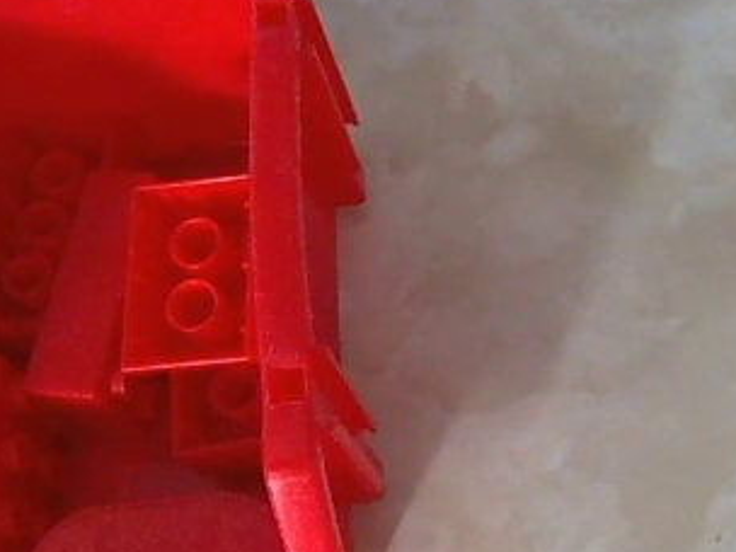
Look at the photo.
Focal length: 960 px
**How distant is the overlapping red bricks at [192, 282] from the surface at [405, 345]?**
~63 millimeters

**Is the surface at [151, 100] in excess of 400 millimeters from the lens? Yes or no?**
No.

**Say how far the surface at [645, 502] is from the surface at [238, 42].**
approx 160 millimeters

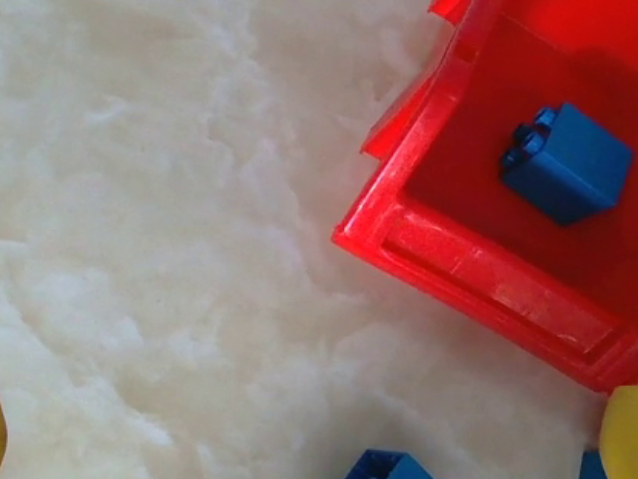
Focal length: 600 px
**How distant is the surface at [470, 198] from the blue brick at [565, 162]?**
~41 millimeters

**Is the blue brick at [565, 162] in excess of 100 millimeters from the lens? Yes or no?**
Yes.

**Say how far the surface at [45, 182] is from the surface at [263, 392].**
approx 109 millimeters

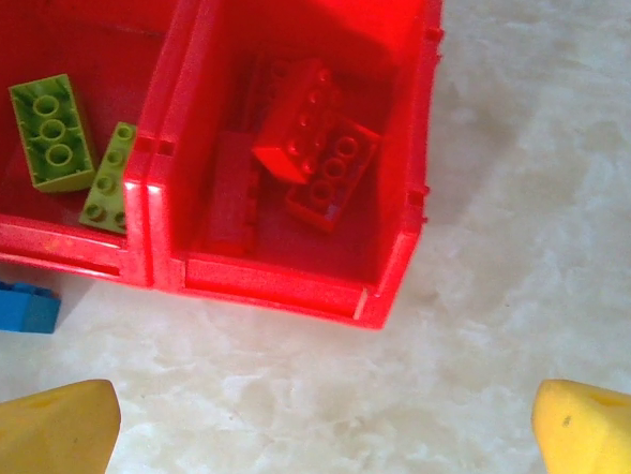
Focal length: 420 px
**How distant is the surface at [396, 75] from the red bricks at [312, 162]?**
~91 millimeters

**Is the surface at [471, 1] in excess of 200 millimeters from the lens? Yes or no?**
Yes.

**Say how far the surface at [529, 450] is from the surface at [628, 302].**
approx 117 millimeters

